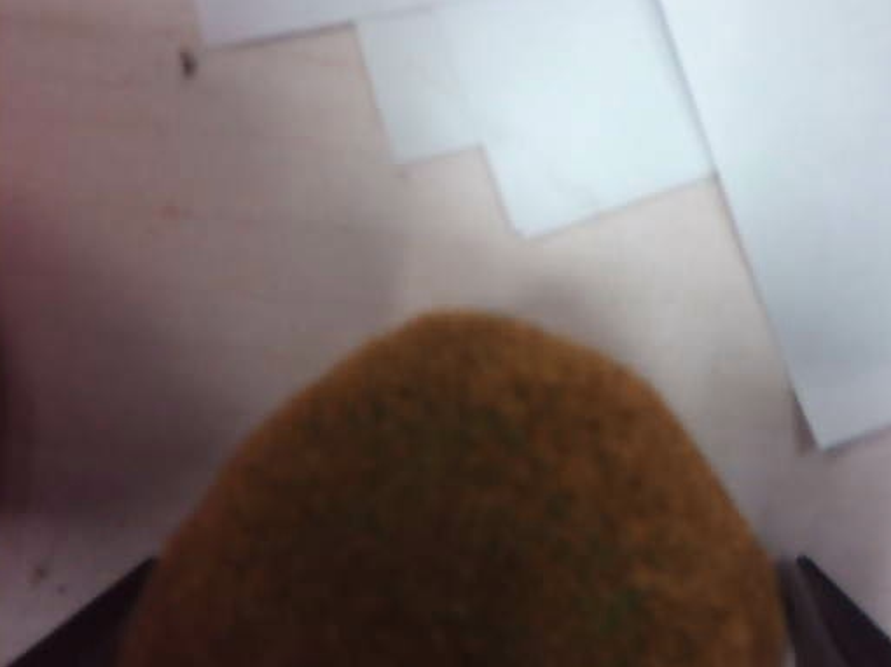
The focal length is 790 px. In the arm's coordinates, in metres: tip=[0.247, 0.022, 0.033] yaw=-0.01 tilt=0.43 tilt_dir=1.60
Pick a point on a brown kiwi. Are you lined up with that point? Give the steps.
Brown kiwi: pixel (455, 507)
Spot straight below the gripper: (479, 568)
Gap right in the image: about -0.003 m
Gap up in the image: about 0.008 m
Image right, in the arm's axes = (cos(yaw), sin(yaw)) = (cos(-0.01), sin(-0.01)) = (1.000, -0.010)
Image up, in the arm's axes = (-sin(yaw), cos(yaw)) = (0.010, 1.000)
Move = gap right * image right + gap up * image up = -0.003 * (1.000, -0.010) + 0.008 * (0.010, 1.000) = (-0.003, 0.008) m
Goal = tip + move = (0.247, 0.022) + (-0.003, 0.008) = (0.244, 0.030) m
Distance to move = sqrt((-0.003)^2 + 0.008^2) = 0.009 m
Lined up (within 0.02 m)? 0.009 < 0.02, so yes
